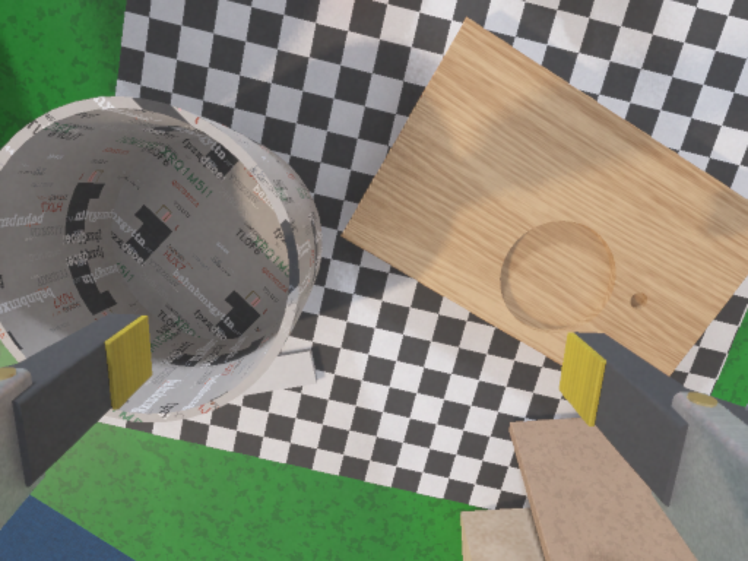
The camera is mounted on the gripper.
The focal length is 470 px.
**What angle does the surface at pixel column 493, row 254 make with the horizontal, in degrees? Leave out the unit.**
0

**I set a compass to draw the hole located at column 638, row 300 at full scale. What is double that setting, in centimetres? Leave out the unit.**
0.8

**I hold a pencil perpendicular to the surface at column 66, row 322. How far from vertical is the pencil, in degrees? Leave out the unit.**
89

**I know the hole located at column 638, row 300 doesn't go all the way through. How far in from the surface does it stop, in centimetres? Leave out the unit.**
0.4

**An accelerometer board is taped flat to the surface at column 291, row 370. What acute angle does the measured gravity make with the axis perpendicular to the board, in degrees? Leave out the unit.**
0

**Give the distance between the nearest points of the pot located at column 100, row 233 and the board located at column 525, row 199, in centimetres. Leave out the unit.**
0.9

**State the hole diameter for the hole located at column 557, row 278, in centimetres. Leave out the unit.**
5.0

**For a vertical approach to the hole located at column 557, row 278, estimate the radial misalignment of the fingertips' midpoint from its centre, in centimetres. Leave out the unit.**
8.3

